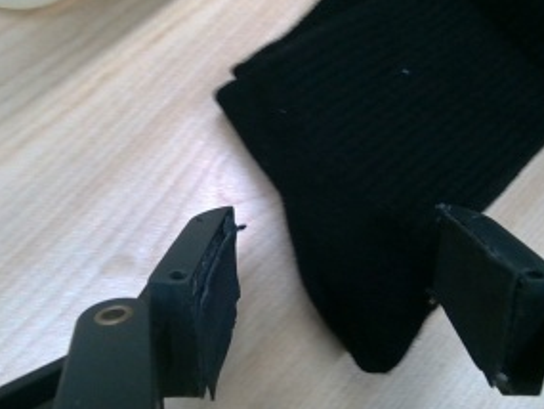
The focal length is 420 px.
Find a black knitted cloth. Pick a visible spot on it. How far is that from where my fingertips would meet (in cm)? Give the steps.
Where the fingertips would meet: at (329, 241), depth ≈ 11.4 cm
Black knitted cloth: at (396, 107), depth ≈ 12.1 cm
Forward = object depth − fingertip depth = 12.1 − 11.4 = 0.7 cm
Right of the fingertips ≈ 2.0 cm
Down from the fingertips ≈ -3.9 cm
Total distance = √(forward² + right² + down²) = √(0.7² + 2.0² + (-3.9)²) = 4.4 cm
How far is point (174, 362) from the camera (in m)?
0.071
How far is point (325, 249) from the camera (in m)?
0.108
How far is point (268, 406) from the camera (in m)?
0.121
